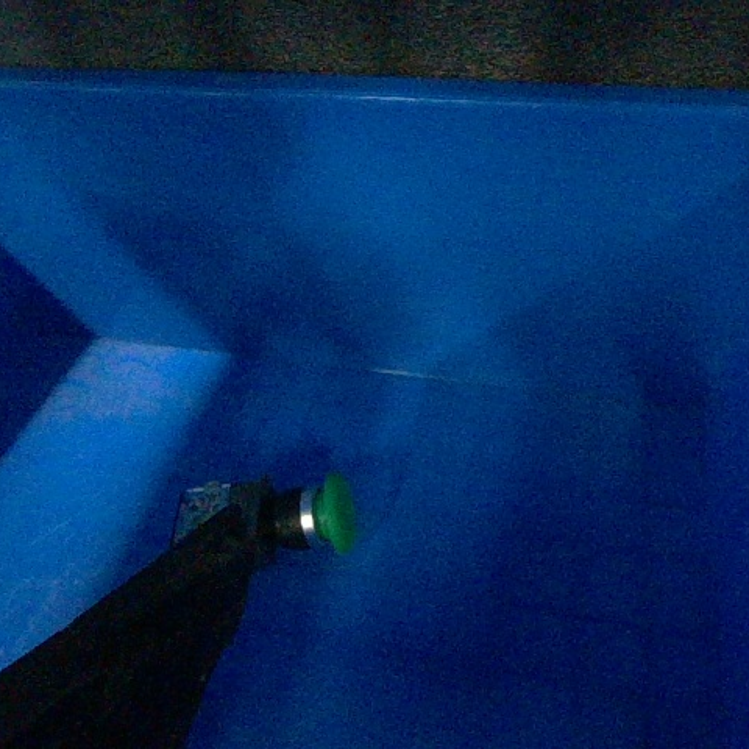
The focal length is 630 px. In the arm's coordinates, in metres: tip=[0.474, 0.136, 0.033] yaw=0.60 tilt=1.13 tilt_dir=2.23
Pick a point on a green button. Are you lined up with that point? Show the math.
Green button: at (309, 512)
Where the gripper would land if lowered vertically: (528, 697)
Gap right in the image ≈ -0.093 m
Gap up in the image ≈ 0.071 m
Image right, in the arm's axes = (cos(yaw), sin(yaw)) = (cos(0.60), sin(0.60)) = (0.825, 0.565)
Image up, in the arm's axes = (-sin(yaw), cos(yaw)) = (-0.565, 0.825)
Move = gap right × image right + gap up × image up = -0.093 × (0.825, 0.565) + 0.071 × (-0.565, 0.825) = (-0.117, 0.006) m
Goal = tip + move = (0.474, 0.136) + (-0.117, 0.006) = (0.357, 0.142) m
Distance to move = √((-0.117)² + 0.006²) = 0.117 m
Lined up (within 0.02 m)? 0.117 ≥ 0.02, so no
